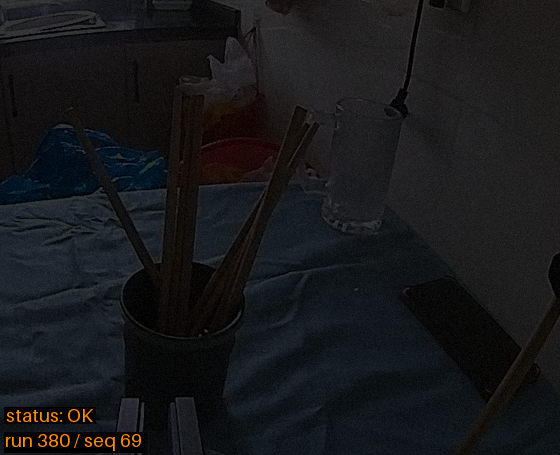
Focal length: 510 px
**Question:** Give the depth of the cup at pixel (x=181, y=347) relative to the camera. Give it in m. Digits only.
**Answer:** 0.297

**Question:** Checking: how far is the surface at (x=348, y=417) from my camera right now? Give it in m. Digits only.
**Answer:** 0.385

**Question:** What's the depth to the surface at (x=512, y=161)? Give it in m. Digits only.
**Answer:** 0.647

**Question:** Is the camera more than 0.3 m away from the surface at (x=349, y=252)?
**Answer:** Yes

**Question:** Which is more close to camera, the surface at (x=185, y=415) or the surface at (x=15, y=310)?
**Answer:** surface at (x=185, y=415)

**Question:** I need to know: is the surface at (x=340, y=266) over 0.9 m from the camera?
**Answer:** No

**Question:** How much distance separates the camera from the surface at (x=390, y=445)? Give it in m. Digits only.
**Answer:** 0.367

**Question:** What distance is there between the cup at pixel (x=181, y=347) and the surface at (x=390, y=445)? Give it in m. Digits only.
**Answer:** 0.191

